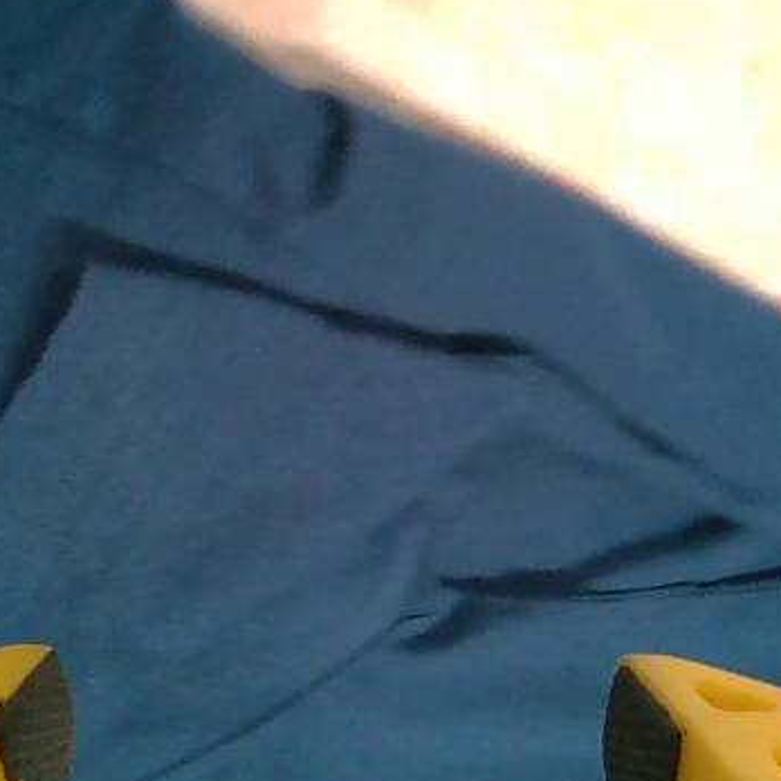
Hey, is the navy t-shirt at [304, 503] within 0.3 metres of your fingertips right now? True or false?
True.
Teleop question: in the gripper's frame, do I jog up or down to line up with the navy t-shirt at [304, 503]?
Down.
